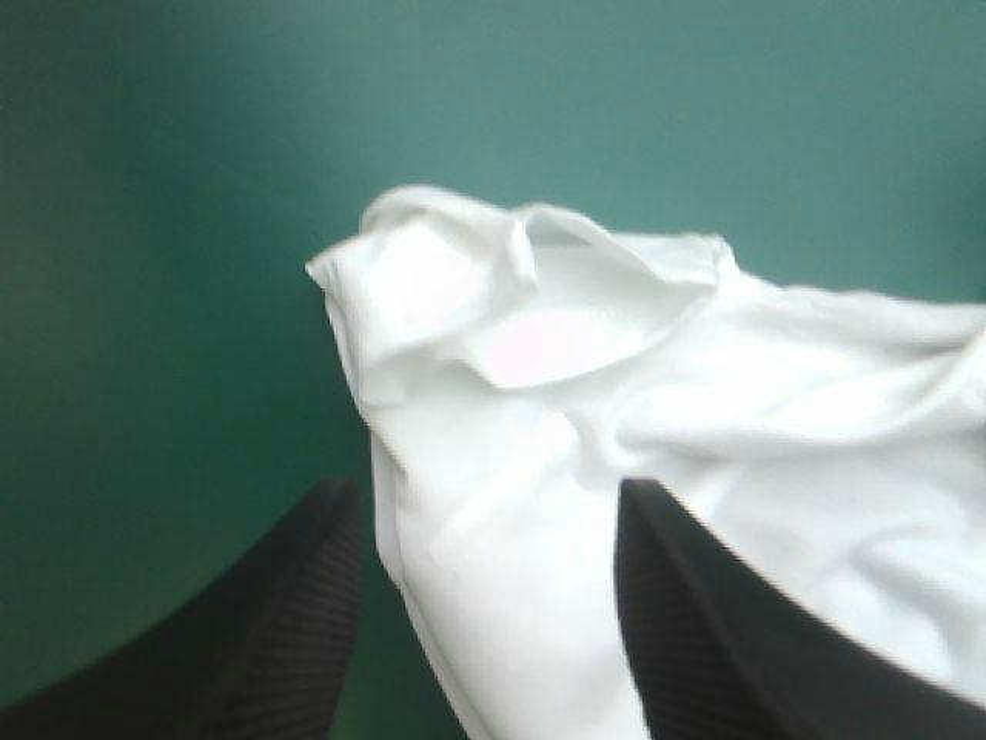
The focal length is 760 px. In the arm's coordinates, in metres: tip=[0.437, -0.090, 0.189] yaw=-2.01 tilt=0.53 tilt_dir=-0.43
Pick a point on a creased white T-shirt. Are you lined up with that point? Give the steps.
Creased white T-shirt: pixel (539, 358)
Going straight down, the gripper lands at: (496, 499)
Offset right in the picture ≈ 0.014 m
Offset up in the picture ≈ 0.041 m
Picture right, in the arm's axes = (cos(yaw), sin(yaw)) = (cos(-2.01), sin(-2.01)) = (-0.425, -0.905)
Picture up, in the arm's axes = (-sin(yaw), cos(yaw)) = (0.905, -0.425)
Move = offset right × picture right + offset up × picture up = 0.014 × (-0.425, -0.905) + 0.041 × (0.905, -0.425) = (0.031, -0.030) m
New position = tip + move = (0.437, -0.090) + (0.031, -0.030) = (0.468, -0.120) m
Length of the move = √(0.031² + (-0.030)²) = 0.043 m
Lined up (within 0.02 m)? 0.043 ≥ 0.02, so no
